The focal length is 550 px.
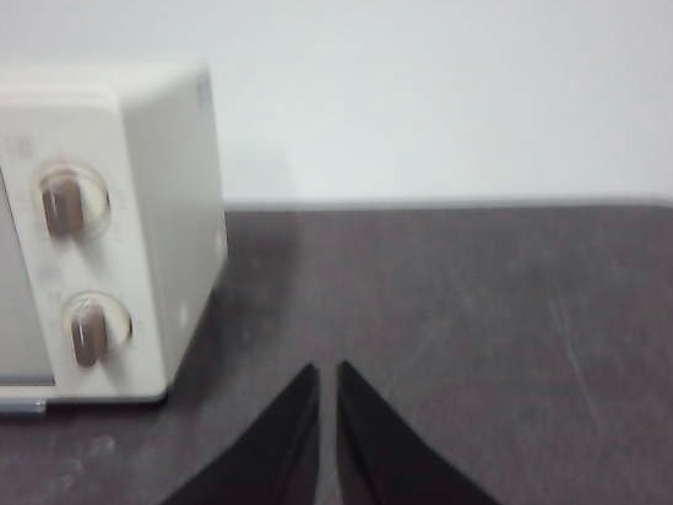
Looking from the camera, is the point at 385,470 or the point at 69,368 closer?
the point at 385,470

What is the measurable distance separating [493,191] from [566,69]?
0.170 metres

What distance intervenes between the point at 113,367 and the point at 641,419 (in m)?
0.321

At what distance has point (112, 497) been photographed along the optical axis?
0.956ft

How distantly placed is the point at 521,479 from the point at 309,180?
0.496 m

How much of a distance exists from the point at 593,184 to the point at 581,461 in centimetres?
51.0

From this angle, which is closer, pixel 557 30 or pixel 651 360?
pixel 651 360

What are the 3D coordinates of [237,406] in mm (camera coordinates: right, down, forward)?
(-64, 100, 359)

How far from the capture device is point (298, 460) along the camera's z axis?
87 millimetres

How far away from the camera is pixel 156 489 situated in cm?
29.7

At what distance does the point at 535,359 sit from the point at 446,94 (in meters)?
0.387

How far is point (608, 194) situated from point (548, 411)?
483 mm

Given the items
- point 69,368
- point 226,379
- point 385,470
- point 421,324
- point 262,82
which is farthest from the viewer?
point 262,82

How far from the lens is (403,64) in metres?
0.667

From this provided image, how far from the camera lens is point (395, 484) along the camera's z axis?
75 millimetres

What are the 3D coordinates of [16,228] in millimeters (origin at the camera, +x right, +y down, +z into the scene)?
(-163, -12, 279)

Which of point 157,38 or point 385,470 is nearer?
point 385,470

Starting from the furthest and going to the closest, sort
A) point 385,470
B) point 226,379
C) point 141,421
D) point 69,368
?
point 226,379
point 141,421
point 69,368
point 385,470

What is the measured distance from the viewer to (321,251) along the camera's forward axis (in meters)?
0.589

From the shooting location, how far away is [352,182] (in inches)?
28.77

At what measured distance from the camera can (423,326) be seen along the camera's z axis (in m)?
0.452

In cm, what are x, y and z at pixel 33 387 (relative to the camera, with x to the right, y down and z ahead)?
(-17.7, 7.9, 32.2)

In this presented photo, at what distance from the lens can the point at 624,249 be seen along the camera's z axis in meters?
0.598
